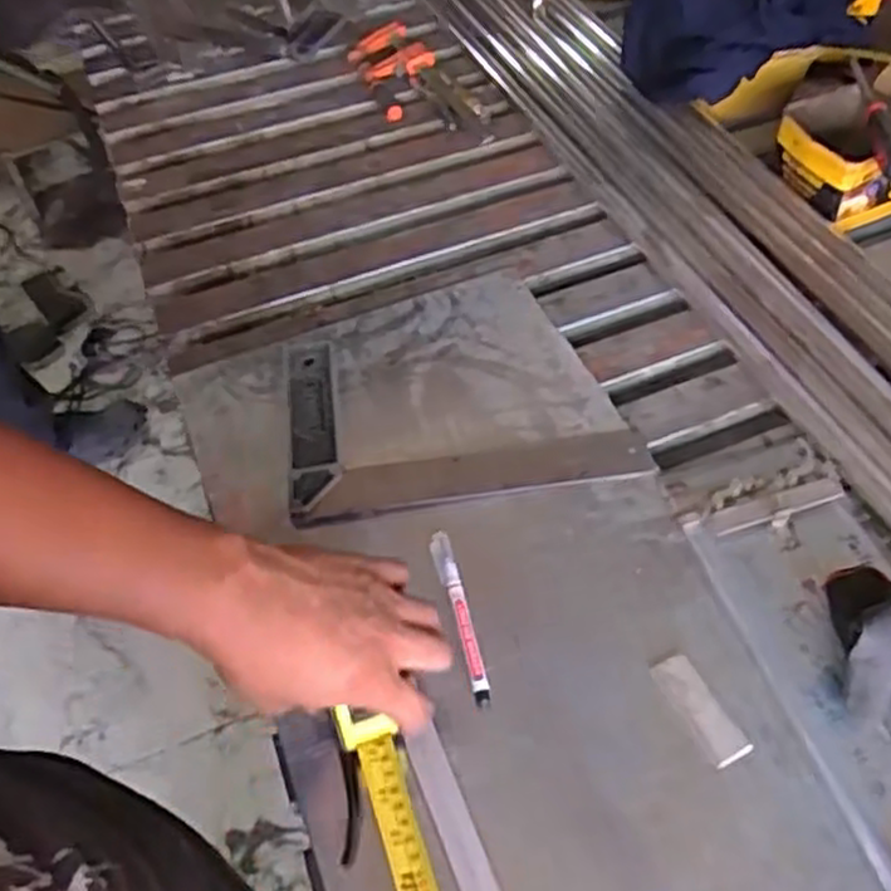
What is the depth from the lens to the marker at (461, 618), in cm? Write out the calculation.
Edge pixels: (436, 531), (487, 704)
Actual span across the line of sight ≈ 13.1 cm
Apparent span = sqrt((487 - 436)^2 + (704 - 531)^2) = 180 px
Focal length ≈ 900 px
Distance from the camera = focal length * actual span / apparent span = 900 * 13.1 / 180 = 65.5 cm
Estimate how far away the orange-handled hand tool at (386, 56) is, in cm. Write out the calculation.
Edge pixels: (359, 73), (423, 41)
Actual span across the line of sight ≈ 9.4 cm
Apparent span = sqrt((423 - 359)^2 + (73 - 41)^2) = 72 px
Distance from the camera = focal length * actual span / apparent span = 900 * 9.4 / 72 = 117.5 cm
